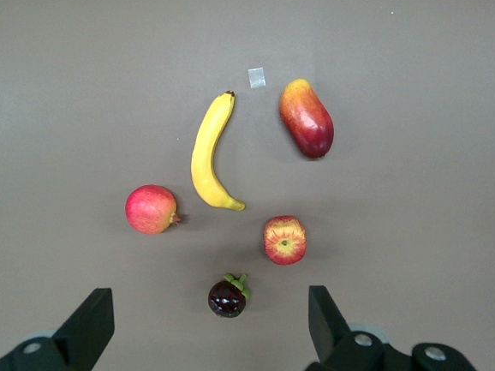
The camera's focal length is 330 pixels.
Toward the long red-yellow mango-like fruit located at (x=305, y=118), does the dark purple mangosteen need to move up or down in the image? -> up
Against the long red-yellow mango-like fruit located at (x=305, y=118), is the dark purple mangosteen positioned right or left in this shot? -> left
